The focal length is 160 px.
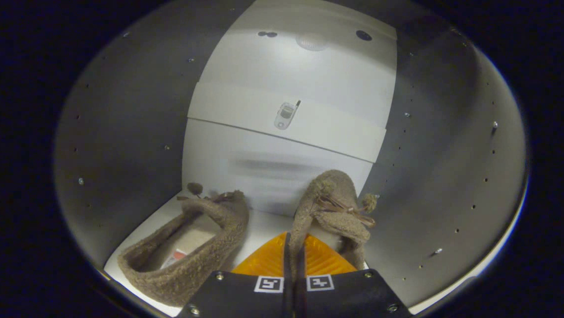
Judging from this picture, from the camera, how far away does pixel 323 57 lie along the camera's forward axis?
23.1 centimetres

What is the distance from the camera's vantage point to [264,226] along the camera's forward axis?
252mm

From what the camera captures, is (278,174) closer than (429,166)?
No

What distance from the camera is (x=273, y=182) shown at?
0.28 m

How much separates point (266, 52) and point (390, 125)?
26.9 cm

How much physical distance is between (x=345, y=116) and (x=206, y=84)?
0.833 ft

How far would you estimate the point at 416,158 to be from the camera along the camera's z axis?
0.535 ft

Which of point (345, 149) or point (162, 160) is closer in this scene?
point (162, 160)

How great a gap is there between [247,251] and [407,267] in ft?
0.68

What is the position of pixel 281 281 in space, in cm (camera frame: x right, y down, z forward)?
(-0.2, 6.8, 5.8)

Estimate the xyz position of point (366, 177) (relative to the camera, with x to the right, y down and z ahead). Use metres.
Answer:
(0.159, 0.038, 0.277)

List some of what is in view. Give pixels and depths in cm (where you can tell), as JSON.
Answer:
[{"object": "shoe cabinet", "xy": [122, 148]}, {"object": "flip phone", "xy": [285, 116], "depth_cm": 25.5}, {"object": "brown fuzzy shoe", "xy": [192, 262]}, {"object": "white cabinet floor", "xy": [266, 227], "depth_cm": 25.1}, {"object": "back panel", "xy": [291, 63], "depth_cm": 23.6}]

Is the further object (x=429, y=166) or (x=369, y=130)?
(x=369, y=130)

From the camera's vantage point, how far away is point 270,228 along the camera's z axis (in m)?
0.25

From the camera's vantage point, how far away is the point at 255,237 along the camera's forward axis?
217mm

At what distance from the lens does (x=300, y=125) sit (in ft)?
0.85

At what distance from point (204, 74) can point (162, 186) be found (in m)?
0.23

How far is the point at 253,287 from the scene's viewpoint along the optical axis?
2.06 inches
